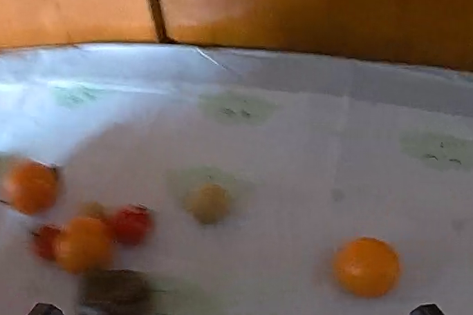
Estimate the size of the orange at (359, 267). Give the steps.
Real size ≈ 4.1 cm
Edge pixels: (332, 267), (400, 267)
Size in pixels = 400 - 332 = 68 px
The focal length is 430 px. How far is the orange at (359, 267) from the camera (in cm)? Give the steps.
Depth = focal length × real size / size in pixels = 430 × 4.1 / 68 = 25.9 cm
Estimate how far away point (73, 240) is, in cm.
25.5
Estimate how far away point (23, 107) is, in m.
0.414
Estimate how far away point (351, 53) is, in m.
0.424
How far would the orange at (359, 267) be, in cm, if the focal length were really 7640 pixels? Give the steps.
Depth = focal length × real size / size in pixels = 7640 × 4.1 / 68 = 460.6 cm
